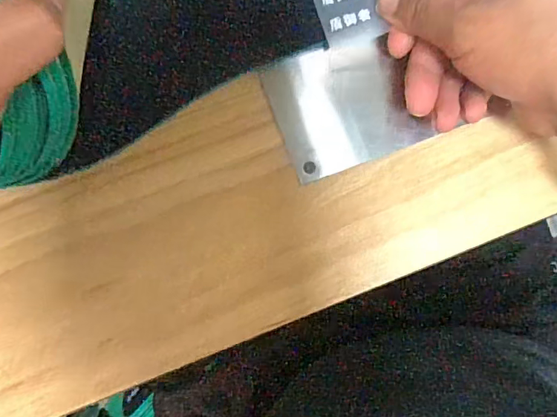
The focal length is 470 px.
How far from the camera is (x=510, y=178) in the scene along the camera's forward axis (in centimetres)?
26.0

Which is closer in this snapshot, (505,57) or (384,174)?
(505,57)

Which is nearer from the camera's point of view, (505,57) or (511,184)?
(505,57)

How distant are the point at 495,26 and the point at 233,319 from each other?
196 mm

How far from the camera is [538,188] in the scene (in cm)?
25.9

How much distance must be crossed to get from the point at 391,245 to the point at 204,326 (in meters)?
0.115

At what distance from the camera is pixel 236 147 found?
26.2 cm

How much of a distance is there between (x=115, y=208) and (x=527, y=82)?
0.215 meters

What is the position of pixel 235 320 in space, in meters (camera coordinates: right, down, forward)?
(-0.023, 0.063, 0.264)

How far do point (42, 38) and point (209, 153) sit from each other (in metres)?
0.112

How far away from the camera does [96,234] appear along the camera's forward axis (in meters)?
0.264

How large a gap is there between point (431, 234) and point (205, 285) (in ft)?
0.428

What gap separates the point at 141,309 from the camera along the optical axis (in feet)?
0.879

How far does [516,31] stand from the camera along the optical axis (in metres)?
0.184

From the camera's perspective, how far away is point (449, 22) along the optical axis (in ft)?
0.669

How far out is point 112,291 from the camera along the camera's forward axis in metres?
0.267

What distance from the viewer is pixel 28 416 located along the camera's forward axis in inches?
10.25

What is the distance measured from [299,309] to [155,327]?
8.1cm

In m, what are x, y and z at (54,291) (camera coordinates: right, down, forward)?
(-0.120, 0.045, 0.263)

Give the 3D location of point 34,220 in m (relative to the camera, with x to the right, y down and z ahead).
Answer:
(-0.130, 0.007, 0.261)
